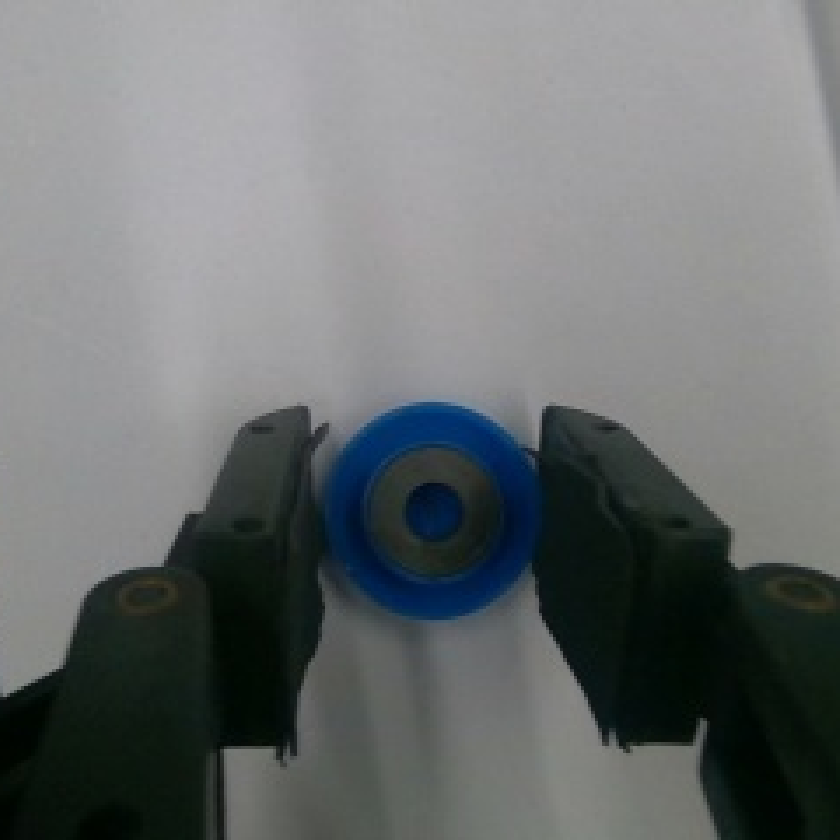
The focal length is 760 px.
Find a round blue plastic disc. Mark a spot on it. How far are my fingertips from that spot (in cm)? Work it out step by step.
Where the fingertips would meet: at (419, 464), depth ≈ 11.2 cm
Round blue plastic disc: at (435, 491), depth ≈ 9.9 cm
Forward = object depth - fingertip depth = 9.9 - 11.2 = -1.3 cm
Right of the fingertips ≈ 0.1 cm
Down from the fingertips ≈ 0.3 cm
Straight-line distance = √(forward² + right² + down²) = √((-1.3)² + 0.1² + 0.3²) = 1.3 cm
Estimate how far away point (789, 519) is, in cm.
11.0
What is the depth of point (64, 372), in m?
0.11
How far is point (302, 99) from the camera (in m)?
0.11
